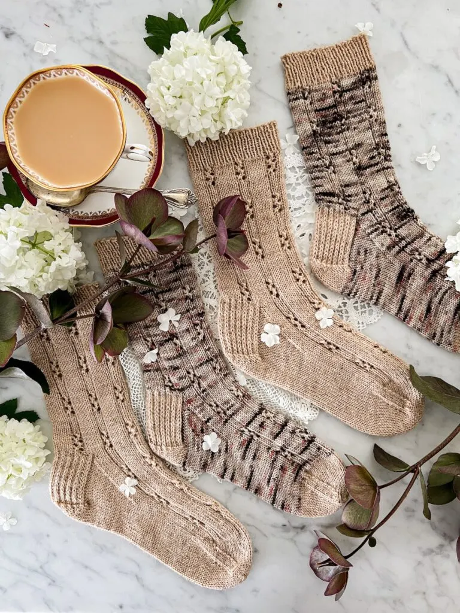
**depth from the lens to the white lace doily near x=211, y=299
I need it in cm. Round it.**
71 centimetres

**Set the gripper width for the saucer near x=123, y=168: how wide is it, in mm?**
136 millimetres

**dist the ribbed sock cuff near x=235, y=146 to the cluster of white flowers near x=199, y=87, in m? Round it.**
0.08 metres

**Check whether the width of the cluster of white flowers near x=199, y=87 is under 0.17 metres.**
Yes

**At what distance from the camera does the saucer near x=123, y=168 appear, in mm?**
653 millimetres

